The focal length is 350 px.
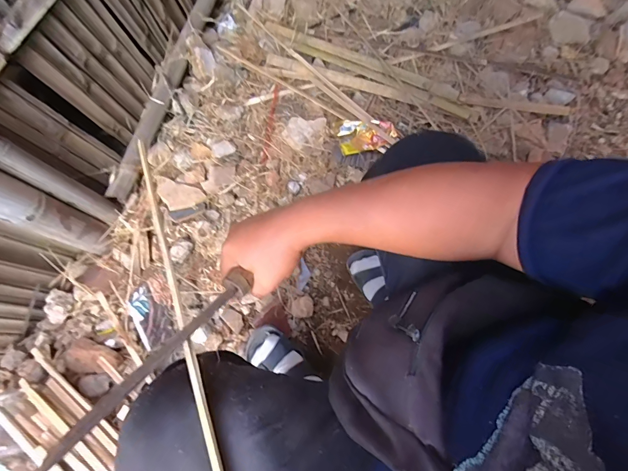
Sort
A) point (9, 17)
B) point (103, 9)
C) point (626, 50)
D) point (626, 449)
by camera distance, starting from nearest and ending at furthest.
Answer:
1. point (626, 449)
2. point (9, 17)
3. point (103, 9)
4. point (626, 50)

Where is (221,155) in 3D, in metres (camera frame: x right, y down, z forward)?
(-0.227, -0.198, 0.876)

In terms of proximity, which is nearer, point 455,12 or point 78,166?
point 78,166

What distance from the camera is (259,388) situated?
1.318 feet

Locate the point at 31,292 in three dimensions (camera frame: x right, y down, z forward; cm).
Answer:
(-61.2, 12.4, 77.0)

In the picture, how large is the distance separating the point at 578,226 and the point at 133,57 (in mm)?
974

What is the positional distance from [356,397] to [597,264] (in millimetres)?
221

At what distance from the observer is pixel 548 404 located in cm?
23.8

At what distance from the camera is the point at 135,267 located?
0.803 m

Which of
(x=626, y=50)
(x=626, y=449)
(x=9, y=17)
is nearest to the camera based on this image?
(x=626, y=449)

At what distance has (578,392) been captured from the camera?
0.726ft

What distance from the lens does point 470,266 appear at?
367mm

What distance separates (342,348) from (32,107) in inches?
30.39

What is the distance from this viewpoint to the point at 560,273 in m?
0.284

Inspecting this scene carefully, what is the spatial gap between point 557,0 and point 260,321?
111.2cm

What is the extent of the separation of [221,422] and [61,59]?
0.756 m

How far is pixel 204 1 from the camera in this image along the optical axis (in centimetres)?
106.6

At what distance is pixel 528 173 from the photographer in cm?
31.6

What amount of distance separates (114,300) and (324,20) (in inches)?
36.43

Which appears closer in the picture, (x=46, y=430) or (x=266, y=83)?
(x=46, y=430)

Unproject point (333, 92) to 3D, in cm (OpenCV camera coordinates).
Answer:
(5.1, -36.2, 90.0)

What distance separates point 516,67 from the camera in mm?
871

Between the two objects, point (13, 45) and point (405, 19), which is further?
point (405, 19)
